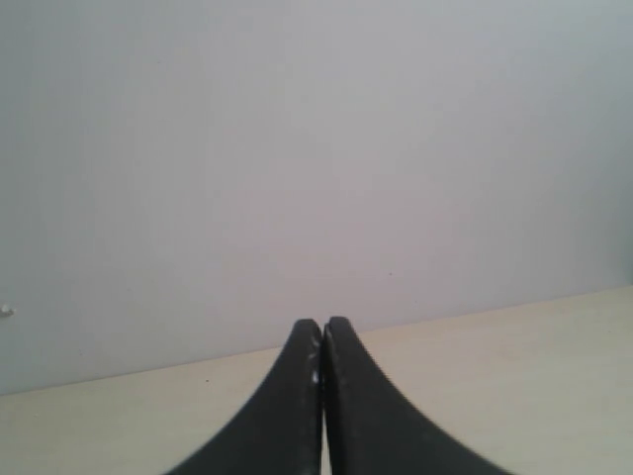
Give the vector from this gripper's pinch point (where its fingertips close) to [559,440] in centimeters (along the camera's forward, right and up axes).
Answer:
(32.3, 21.9, -16.6)

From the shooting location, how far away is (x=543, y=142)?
64.0cm

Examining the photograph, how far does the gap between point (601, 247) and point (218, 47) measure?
58.0cm

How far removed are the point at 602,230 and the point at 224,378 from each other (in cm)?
55.4

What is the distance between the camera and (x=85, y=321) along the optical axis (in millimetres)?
683

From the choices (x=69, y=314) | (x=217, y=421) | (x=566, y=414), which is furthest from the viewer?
(x=69, y=314)

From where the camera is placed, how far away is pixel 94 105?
0.597 meters

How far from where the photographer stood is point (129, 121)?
0.605 meters

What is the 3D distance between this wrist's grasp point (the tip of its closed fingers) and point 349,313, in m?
0.586

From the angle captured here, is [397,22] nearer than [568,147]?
Yes

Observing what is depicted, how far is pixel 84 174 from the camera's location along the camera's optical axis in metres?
0.622

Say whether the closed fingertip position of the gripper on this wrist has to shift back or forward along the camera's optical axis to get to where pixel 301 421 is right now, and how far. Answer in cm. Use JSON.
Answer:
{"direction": "back", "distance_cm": 4.5}

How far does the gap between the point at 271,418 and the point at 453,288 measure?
2.144 ft

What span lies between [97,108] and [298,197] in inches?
10.58

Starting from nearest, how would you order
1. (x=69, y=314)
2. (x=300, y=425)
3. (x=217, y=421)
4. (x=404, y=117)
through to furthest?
(x=300, y=425)
(x=217, y=421)
(x=404, y=117)
(x=69, y=314)

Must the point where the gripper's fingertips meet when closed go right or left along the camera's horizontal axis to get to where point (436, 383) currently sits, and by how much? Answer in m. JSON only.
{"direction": "right", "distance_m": 0.137}

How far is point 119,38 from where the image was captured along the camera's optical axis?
1.892 ft

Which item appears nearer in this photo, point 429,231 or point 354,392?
point 354,392

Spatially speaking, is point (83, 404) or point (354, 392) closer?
point (354, 392)

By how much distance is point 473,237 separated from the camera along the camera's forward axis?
0.673m

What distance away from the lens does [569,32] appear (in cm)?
60.0

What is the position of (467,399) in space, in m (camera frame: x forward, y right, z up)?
(0.522, 0.162, -0.192)

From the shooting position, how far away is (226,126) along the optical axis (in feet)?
2.008

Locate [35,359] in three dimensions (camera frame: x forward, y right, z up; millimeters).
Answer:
(695, -395, -199)

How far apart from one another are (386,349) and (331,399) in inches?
22.73

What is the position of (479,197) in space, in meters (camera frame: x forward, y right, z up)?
(0.657, 0.221, 0.028)

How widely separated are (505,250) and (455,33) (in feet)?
0.979
